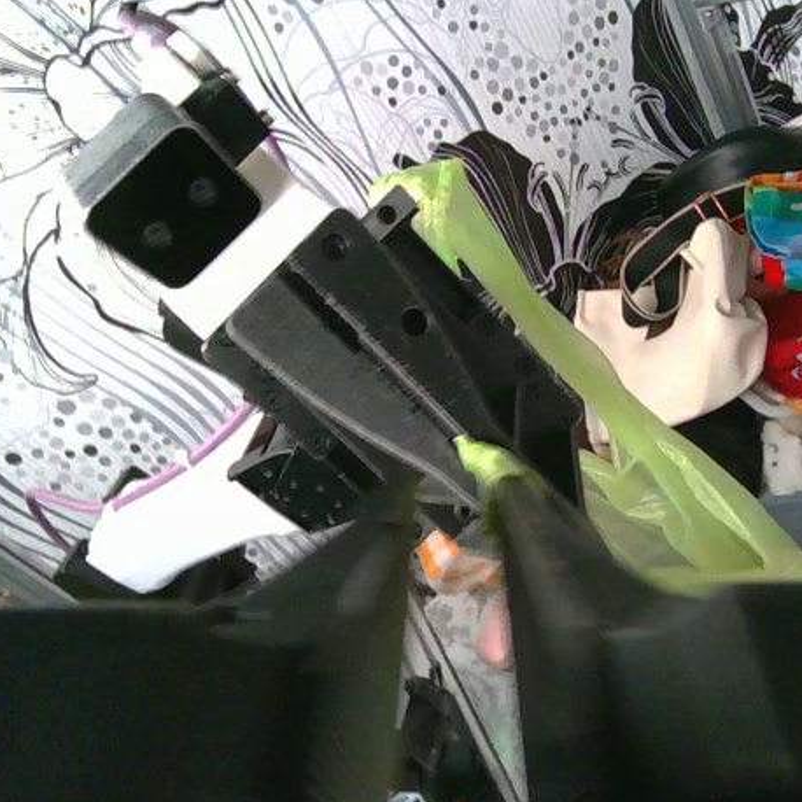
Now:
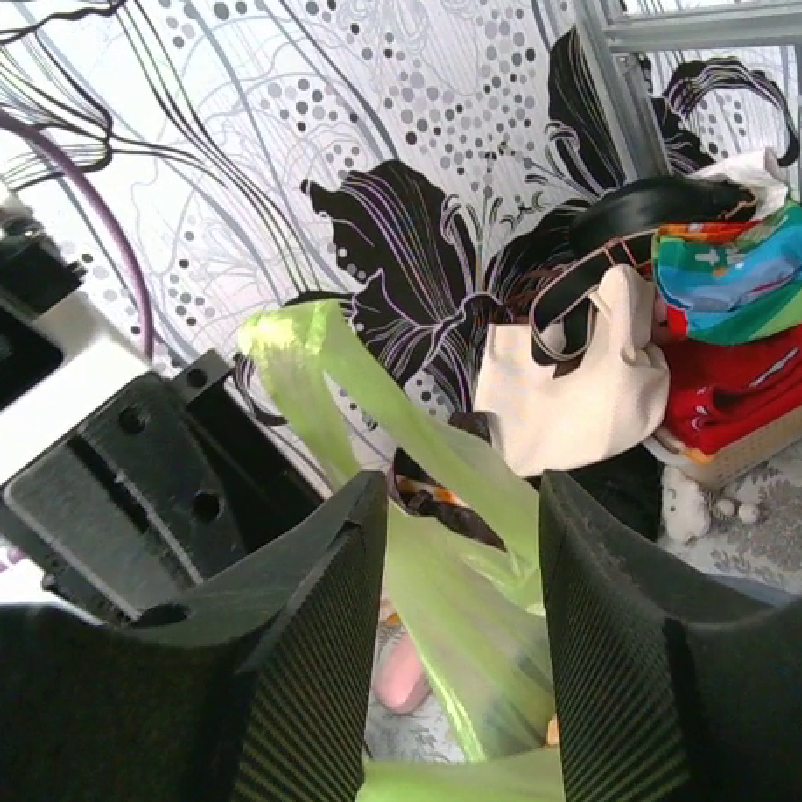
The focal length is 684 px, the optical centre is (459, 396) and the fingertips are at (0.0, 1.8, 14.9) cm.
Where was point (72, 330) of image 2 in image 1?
[266, 180]
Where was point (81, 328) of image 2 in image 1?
[273, 179]
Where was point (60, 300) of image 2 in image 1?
[252, 150]
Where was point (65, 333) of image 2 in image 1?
[260, 183]
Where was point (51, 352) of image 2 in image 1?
[251, 200]
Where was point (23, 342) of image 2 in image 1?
[227, 188]
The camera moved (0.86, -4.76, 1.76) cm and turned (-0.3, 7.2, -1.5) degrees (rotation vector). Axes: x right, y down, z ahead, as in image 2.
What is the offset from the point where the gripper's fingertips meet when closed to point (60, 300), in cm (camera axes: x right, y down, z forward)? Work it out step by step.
Same point in image 1: (252, 150)
Lens distortion: small
With the camera's turn undone = (252, 150) rotated by (0.3, -7.2, 1.5) degrees = (160, 127)
Disparity in y = 127 − 300 = -173 px
Pixels from centre = 127 − 396 = -269 px
Depth = (focal length × move down − pixels from centre × move ahead) / disparity = (684 × (-4.76) − (-269) × 1.76) / (-173) = (-3255.84 − (-473.44)) / (-173) = -2782.4 / (-173) = 16.1 cm
Right of the camera = (x − centre x) × depth / focal length = (60 − 459) × 16.1 / 684 = -9.4 cm
Down from the camera = (y − centre y) × depth / focal length = (300 − 396) × 16.1 / 684 = -2.3 cm
Offset = (right, down, depth) − fingertips = (-9.4, -2.3, 16.1) − (0.0, 1.8, 14.9) = (-9.4, -4.1, 1.2) cm
Is that point where the fingertips would close? no
